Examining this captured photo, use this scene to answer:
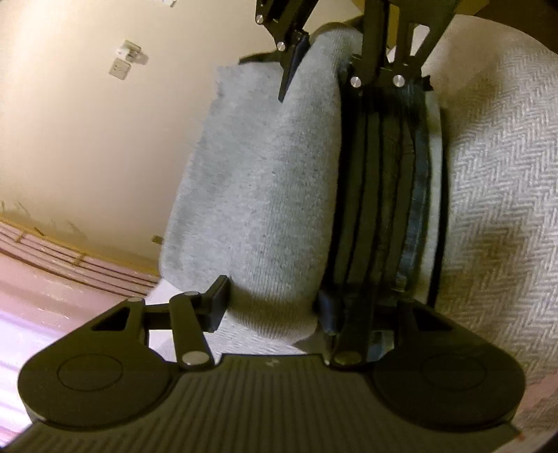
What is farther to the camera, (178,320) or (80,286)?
(80,286)

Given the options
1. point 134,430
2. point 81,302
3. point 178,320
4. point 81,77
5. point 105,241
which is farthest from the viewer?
point 105,241

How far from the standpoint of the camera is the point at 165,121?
1.152 m

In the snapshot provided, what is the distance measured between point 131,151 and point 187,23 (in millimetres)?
752

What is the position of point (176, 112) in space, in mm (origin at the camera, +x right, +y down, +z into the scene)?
(-503, -607, 1132)

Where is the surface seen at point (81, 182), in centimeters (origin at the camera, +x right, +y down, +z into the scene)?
(-121.9, -32.0, 126.1)

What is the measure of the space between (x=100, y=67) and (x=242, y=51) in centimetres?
68.2

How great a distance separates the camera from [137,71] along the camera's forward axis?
898mm

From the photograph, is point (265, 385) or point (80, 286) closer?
point (265, 385)

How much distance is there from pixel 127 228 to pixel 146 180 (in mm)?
482

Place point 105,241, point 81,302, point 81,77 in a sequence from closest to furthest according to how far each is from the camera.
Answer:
point 81,77
point 81,302
point 105,241

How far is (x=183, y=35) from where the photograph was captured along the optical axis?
824mm

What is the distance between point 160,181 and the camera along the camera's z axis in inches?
56.35

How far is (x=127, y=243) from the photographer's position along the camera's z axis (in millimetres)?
1680

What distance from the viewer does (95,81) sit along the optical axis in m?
0.854

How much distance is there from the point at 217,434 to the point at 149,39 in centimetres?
128.2

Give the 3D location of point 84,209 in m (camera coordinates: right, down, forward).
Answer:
(-1.314, -0.171, 1.420)

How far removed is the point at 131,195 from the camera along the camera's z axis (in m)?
1.456

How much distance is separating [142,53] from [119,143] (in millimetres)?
520

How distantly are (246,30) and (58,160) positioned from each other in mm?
1264

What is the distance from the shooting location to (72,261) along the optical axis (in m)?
1.248

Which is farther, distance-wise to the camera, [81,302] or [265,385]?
[81,302]

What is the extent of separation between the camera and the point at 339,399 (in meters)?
0.050
